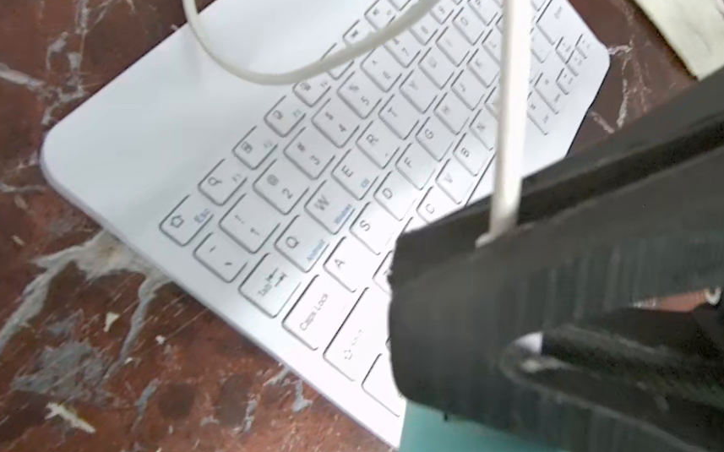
What's the camera's distance to the white wireless keyboard at column 297, row 147 in centimetres? A rough figure will do.
22 cm.
Find the distance between the surface at column 68, row 213 and the white wireless keyboard at column 297, row 147. [centimetres] A rough figure will do.
7 cm.
Work out how far the surface at column 617, row 430 is from the camera's viewpoint. [centimetres] A rough figure will do.
7 cm.
Relative to the camera, is the surface at column 280, row 74 farther off than the surface at column 584, row 287?
Yes.
Find the distance between the surface at column 108, row 392 and the camera. [centimetres] A rough figure will do.
18 cm.
Could you check if the surface at column 68, row 213 is closer to the camera than 11 cm?
No.
In this picture, how far from the camera is the surface at column 366, row 95 in centimetres? A rough figure will do.
24 cm.
